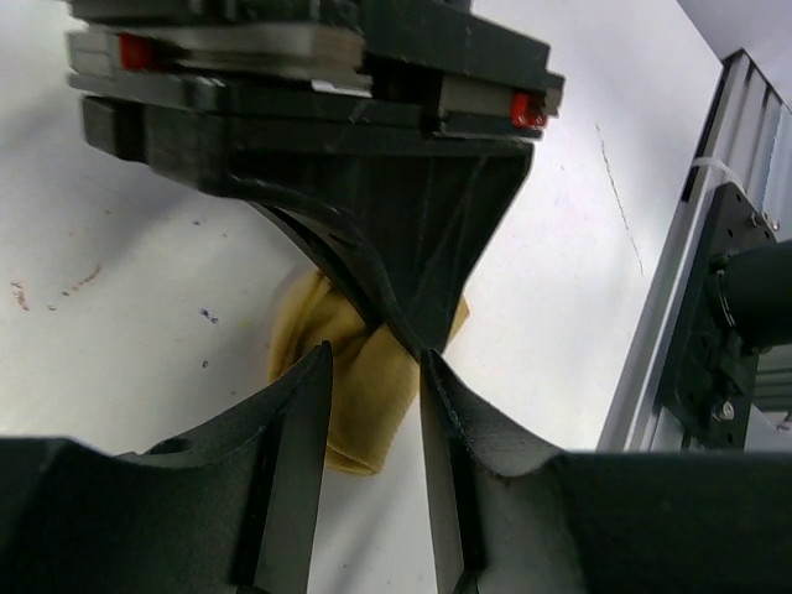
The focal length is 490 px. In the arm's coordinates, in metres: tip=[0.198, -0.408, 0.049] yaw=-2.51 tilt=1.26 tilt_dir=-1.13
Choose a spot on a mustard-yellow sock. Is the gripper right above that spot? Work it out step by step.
Mustard-yellow sock: pixel (361, 404)
Spot straight below the gripper: (353, 365)
Offset right in the picture: about 0.004 m
Offset up in the picture: about -0.012 m
Picture right, in the arm's axes = (cos(yaw), sin(yaw)) = (cos(-2.51), sin(-2.51)) = (-0.807, -0.590)
Picture up, in the arm's axes = (-sin(yaw), cos(yaw)) = (0.590, -0.807)
Move = offset right * picture right + offset up * picture up = 0.004 * (-0.807, -0.590) + (-0.012) * (0.590, -0.807) = (-0.010, 0.007) m
Target = tip + move = (0.198, -0.408) + (-0.010, 0.007) = (0.188, -0.401) m
Distance to move = sqrt((-0.010)^2 + 0.007^2) = 0.012 m
Lined up (within 0.02 m)? 0.012 < 0.02, so yes
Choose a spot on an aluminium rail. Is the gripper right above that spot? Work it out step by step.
Aluminium rail: pixel (663, 309)
Spot straight below the gripper: (353, 365)
Offset right in the picture: about 0.214 m
Offset up in the picture: about 0.059 m
Picture right, in the arm's axes = (cos(yaw), sin(yaw)) = (cos(-2.51), sin(-2.51)) = (-0.807, -0.590)
Picture up, in the arm's axes = (-sin(yaw), cos(yaw)) = (0.590, -0.807)
Move = offset right * picture right + offset up * picture up = 0.214 * (-0.807, -0.590) + 0.059 * (0.590, -0.807) = (-0.138, -0.174) m
Target = tip + move = (0.198, -0.408) + (-0.138, -0.174) = (0.060, -0.582) m
Distance to move = sqrt((-0.138)^2 + (-0.174)^2) = 0.222 m
Lined up (within 0.02 m)? 0.222 >= 0.02, so no
